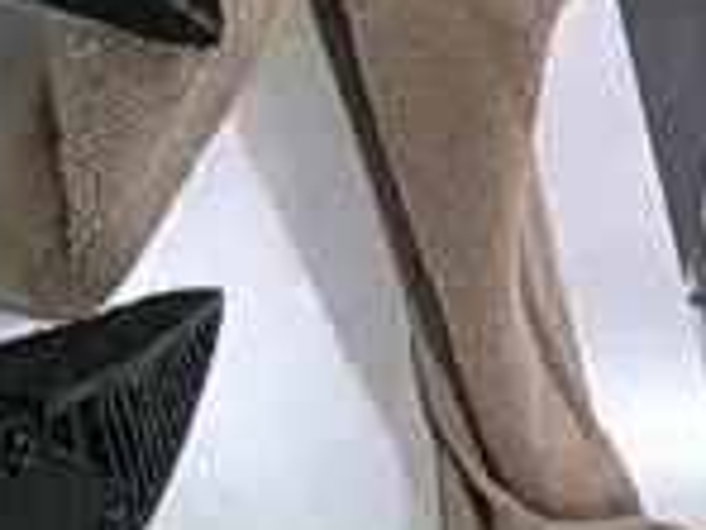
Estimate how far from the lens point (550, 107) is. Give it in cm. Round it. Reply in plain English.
Measured from the camera, point (550, 107) is 49 cm away.

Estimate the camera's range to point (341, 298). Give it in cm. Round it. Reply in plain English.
The estimated depth of point (341, 298) from the camera is 32 cm.

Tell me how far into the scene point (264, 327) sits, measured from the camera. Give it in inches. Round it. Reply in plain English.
The camera sees point (264, 327) at a depth of 11 in.

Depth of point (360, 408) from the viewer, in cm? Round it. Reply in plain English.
In camera coordinates, point (360, 408) has a depth of 32 cm.

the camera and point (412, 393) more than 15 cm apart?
Yes.

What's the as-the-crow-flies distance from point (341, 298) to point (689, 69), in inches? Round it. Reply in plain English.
From point (341, 298) to point (689, 69) it is 178 in.

